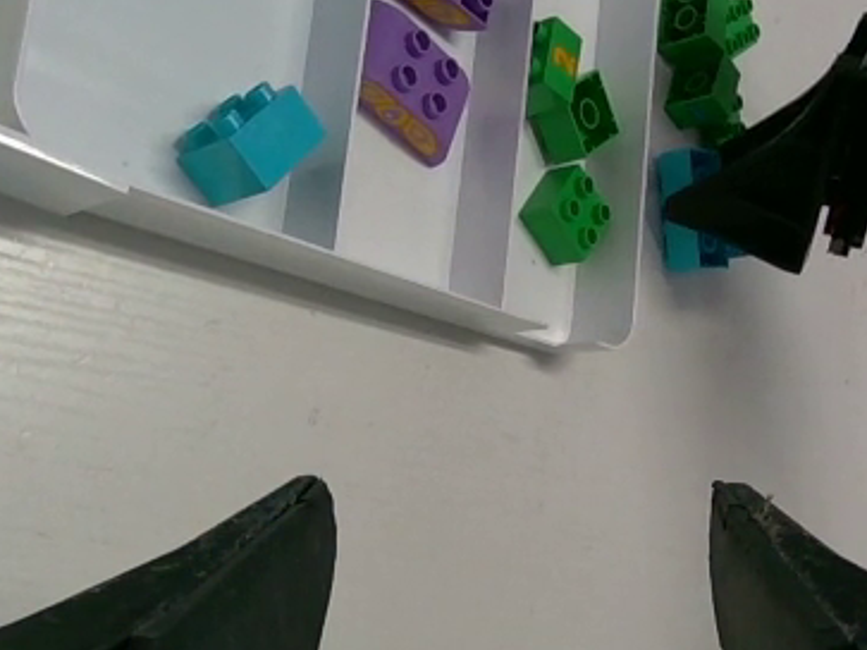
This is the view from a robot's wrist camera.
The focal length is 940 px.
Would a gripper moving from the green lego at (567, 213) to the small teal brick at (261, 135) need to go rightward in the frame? No.
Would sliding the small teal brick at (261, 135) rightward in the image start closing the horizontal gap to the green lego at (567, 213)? Yes.
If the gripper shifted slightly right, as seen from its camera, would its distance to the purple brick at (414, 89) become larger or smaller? Larger.
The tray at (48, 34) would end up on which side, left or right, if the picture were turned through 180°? Right.
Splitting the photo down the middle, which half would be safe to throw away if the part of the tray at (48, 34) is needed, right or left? Right.
